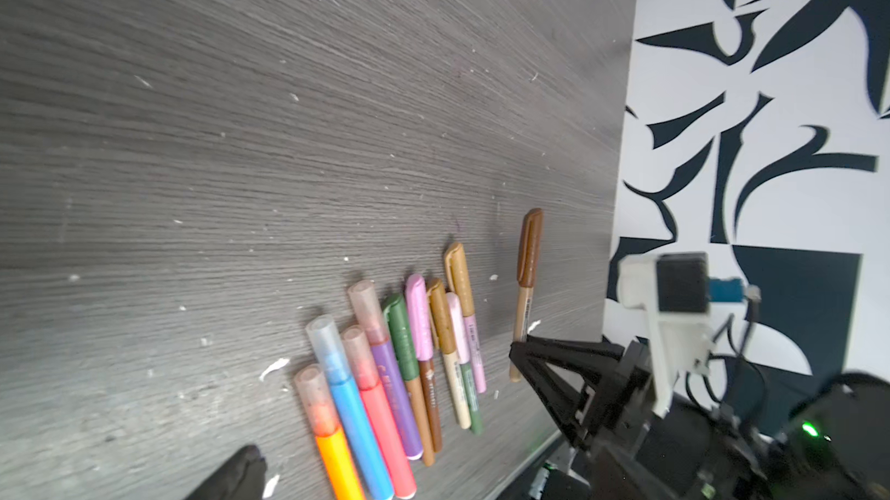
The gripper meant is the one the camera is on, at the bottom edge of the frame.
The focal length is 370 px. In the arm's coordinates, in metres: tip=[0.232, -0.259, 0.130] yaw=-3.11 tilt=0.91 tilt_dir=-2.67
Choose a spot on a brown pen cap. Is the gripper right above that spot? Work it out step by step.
Brown pen cap: pixel (438, 302)
Spot straight below the gripper: (225, 354)
Gap right in the picture ≈ 0.142 m
Gap up in the picture ≈ 0.001 m
Picture right, in the arm's axes = (cos(yaw), sin(yaw)) = (cos(-3.11), sin(-3.11)) = (-1.000, -0.032)
Picture up, in the arm's axes = (-sin(yaw), cos(yaw)) = (0.032, -1.000)
Move = gap right · picture right + gap up · picture up = 0.142 · (-1.000, -0.032) + 0.001 · (0.032, -1.000) = (-0.142, -0.006) m
Goal = tip + move = (0.232, -0.259) + (-0.142, -0.006) = (0.090, -0.265) m
Length of the move = √((-0.142)² + (-0.006)²) = 0.142 m
Lined up (within 0.02 m)? 0.142 ≥ 0.02, so no
